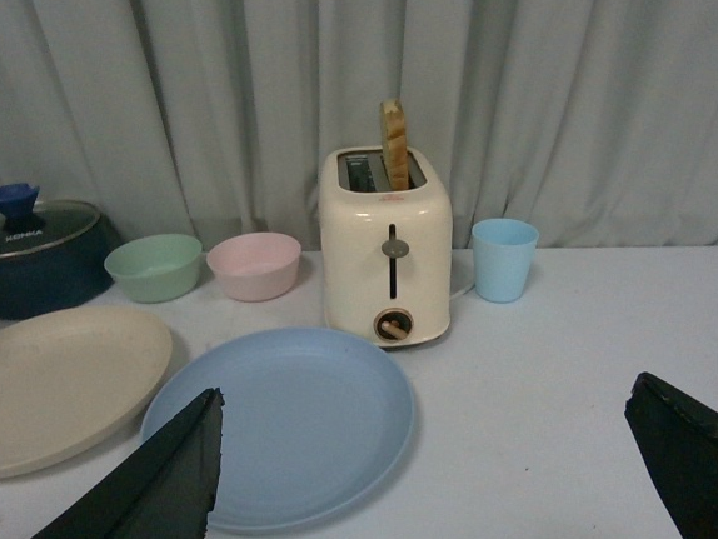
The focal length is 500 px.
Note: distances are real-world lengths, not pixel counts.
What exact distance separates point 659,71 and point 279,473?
1.944 ft

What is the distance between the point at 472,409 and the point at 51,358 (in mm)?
430

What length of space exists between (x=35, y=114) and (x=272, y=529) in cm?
56.6

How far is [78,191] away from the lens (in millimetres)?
667

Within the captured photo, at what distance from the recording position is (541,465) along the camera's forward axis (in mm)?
389

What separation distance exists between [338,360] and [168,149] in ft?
1.199

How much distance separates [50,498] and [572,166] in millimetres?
649

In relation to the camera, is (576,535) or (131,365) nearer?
(576,535)

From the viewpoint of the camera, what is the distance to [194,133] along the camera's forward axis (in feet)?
2.067

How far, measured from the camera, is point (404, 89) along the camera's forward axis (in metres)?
0.584

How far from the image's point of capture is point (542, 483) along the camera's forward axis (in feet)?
1.232

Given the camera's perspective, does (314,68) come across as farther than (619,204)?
No

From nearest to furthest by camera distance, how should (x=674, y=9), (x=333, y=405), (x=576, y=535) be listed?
(x=576, y=535)
(x=333, y=405)
(x=674, y=9)

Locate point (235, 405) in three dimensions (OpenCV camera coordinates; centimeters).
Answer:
(-11.2, 12.4, 45.0)

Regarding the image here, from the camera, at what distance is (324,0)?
1.743 ft

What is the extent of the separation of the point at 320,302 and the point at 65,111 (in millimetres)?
391

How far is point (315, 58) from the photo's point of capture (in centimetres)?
57.5

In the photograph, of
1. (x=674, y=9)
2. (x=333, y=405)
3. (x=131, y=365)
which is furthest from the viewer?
(x=674, y=9)

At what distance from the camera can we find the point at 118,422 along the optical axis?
16.04 inches

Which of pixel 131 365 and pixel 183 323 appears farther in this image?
pixel 183 323

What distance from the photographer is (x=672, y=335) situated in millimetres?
529

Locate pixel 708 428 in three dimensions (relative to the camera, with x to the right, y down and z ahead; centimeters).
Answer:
(5.6, 2.6, 7.8)

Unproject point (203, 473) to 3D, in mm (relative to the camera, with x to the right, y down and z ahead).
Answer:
(-28, 37, 89)
